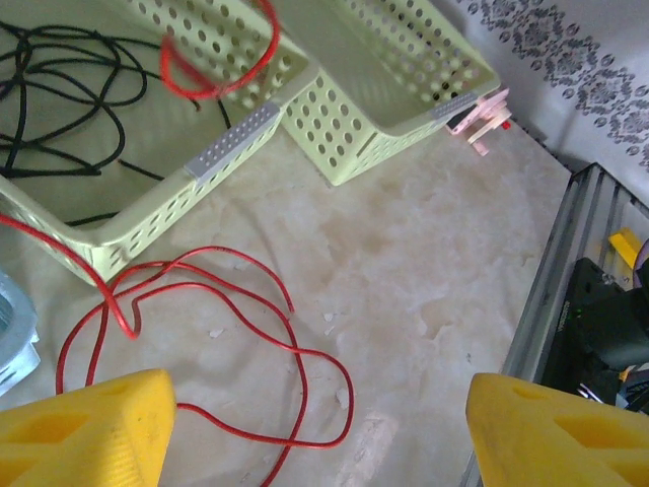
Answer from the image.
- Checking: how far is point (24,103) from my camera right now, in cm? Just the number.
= 25.6
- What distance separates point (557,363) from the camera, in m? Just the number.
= 0.355
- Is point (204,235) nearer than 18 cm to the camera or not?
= No.
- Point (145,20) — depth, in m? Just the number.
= 0.335
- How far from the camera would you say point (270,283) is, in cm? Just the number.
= 28.7
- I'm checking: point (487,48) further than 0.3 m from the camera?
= Yes.
